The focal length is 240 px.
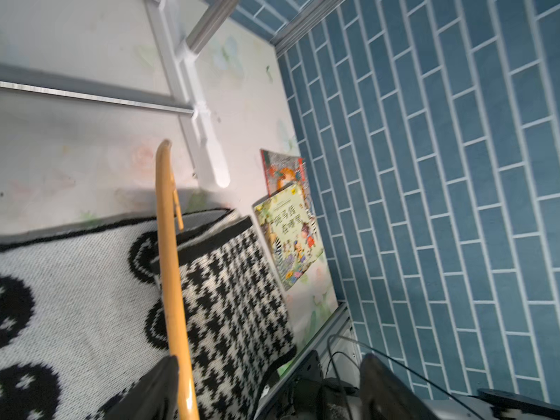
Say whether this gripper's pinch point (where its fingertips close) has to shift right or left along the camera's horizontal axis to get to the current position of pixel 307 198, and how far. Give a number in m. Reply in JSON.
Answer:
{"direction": "right", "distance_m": 0.076}

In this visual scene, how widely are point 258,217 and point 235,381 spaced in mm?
267

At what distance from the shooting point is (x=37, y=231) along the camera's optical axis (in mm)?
218

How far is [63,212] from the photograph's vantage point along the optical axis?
9.28 inches

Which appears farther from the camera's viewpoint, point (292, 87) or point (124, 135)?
point (292, 87)

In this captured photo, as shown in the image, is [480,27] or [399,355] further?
[399,355]

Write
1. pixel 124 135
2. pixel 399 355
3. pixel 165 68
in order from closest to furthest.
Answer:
1. pixel 124 135
2. pixel 165 68
3. pixel 399 355

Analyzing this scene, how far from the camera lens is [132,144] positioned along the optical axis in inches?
12.08

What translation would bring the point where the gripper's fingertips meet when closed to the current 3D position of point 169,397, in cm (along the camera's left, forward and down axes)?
(3.5, -1.2, 0.7)

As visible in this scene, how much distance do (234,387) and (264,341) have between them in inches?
3.66

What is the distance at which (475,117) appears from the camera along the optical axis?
496 mm

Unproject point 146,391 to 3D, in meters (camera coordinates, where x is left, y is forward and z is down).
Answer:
(0.042, 0.069, 0.053)

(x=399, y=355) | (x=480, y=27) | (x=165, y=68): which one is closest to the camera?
(x=165, y=68)

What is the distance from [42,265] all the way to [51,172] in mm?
94

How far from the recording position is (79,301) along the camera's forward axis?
0.708ft

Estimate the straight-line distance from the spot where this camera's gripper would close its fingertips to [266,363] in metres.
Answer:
0.312

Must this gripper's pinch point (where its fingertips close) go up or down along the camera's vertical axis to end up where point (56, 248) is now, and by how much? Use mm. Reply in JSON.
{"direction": "up", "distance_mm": 22}

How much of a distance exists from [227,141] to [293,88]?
364mm

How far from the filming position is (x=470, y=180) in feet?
1.676

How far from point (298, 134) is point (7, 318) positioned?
678mm

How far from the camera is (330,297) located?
0.648 m

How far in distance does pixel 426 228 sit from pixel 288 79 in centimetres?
52.9

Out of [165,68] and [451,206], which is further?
[451,206]

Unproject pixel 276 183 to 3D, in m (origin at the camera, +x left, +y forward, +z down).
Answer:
(0.010, 0.543, -0.053)

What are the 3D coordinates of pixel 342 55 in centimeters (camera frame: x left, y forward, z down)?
(-15.4, 62.5, -36.2)

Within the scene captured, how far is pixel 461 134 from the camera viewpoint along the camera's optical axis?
512mm

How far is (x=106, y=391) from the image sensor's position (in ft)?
0.700
